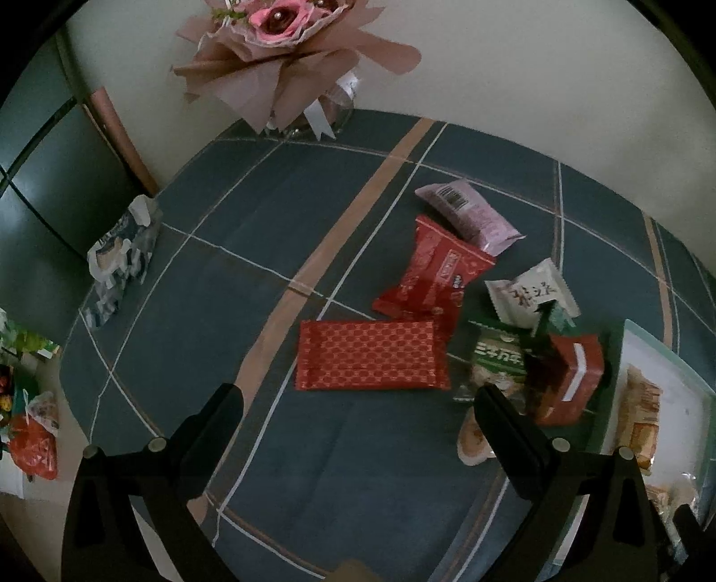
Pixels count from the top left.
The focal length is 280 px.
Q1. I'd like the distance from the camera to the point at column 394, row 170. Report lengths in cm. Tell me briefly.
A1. Along the camera's viewing axis, the point at column 394, row 170 is 31.5 cm out.

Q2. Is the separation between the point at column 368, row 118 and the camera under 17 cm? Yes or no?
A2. No

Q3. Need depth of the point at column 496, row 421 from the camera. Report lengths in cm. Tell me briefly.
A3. The distance between the lens and the point at column 496, row 421 is 8.4 cm.

